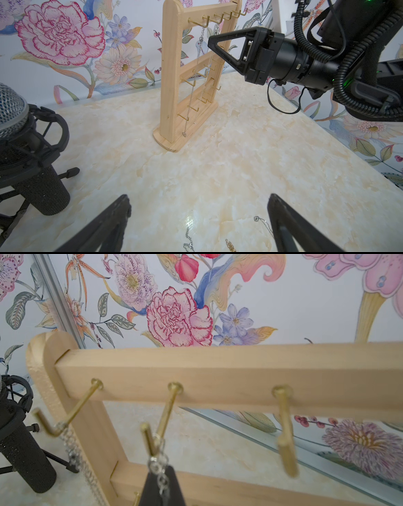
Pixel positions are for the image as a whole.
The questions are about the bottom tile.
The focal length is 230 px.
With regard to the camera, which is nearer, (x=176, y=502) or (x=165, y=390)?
(x=176, y=502)

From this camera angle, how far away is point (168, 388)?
0.097 meters

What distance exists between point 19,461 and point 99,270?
1.191 feet

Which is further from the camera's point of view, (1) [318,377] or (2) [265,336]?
(2) [265,336]

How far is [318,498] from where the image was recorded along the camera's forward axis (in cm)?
14.4

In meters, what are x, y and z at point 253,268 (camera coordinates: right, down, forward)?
(0.060, -0.127, 0.282)

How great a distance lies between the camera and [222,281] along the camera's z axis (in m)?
0.312

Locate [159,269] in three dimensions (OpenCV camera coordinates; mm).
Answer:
(-70, -170, 357)

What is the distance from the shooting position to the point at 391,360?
0.081m

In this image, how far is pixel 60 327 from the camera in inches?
25.26

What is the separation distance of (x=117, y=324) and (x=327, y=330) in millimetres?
421

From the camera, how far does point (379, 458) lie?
1.123 ft

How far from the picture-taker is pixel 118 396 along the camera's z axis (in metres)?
0.106

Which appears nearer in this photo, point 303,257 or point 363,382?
point 363,382

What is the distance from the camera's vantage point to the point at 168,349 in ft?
0.326

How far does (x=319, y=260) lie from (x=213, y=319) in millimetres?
149

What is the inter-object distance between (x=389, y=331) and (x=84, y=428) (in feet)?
0.939
